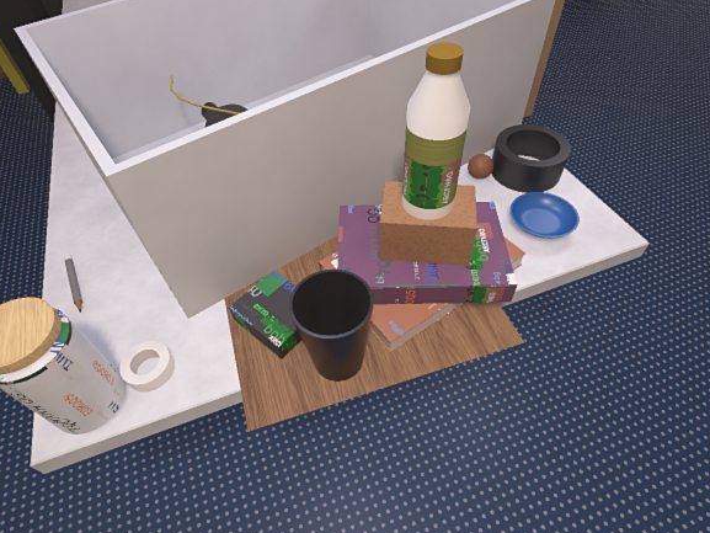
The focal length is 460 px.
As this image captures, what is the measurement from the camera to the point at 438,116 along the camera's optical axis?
1.301 ft

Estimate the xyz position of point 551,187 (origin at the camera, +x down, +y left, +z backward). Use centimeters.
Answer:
(-11.7, -29.2, -68.3)

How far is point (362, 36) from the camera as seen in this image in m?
0.935

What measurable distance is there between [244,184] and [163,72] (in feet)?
1.290

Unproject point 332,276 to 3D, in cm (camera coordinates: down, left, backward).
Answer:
(1.0, 2.3, -45.9)

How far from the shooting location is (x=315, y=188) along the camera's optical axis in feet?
1.819

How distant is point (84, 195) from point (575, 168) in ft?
5.847

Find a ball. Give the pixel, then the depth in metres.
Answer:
(480, 166), 0.676 metres

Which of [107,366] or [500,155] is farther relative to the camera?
[500,155]

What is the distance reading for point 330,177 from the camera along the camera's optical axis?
55.9 cm

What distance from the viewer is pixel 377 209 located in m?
0.589

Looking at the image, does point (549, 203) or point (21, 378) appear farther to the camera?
point (549, 203)

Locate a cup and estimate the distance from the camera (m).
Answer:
[330, 315], 0.499 m

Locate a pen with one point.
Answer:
(73, 281)

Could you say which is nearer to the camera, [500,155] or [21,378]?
[21,378]

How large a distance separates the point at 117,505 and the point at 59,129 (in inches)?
34.95

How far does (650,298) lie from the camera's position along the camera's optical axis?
145.1cm

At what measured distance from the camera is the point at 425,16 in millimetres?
800

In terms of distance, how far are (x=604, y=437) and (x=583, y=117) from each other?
4.928 feet

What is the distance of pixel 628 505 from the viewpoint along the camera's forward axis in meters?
1.075
